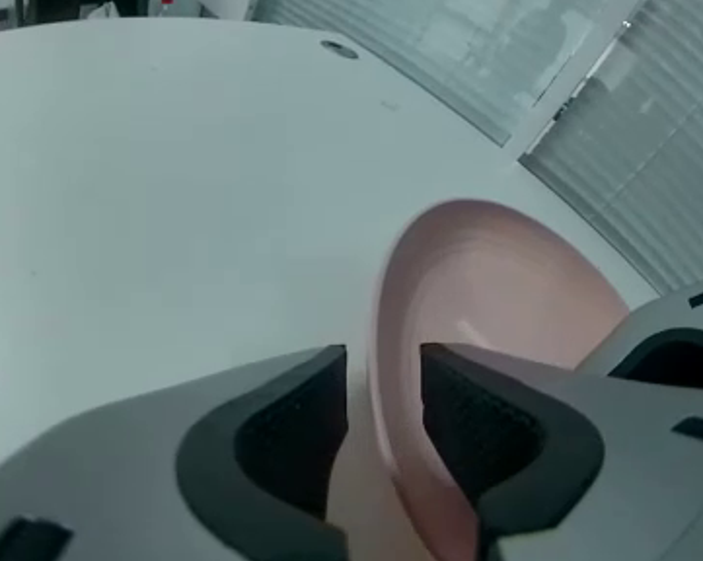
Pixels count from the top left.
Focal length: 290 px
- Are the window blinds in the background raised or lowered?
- lowered
- Of the spot at 269,269 and the spot at 446,73, which lies nearer to the camera?
- the spot at 269,269
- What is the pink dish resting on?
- The pink dish is on a white table.
- I'd like the distance from the camera to the spot at 178,234.
- ~0.138 m
- How far into the scene is the plate at 507,291, counting from the camera?
- ~0.179 m
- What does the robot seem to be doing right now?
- It seems to be gripping or about to grip the rim of a pink dish.
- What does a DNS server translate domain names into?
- IP addresses
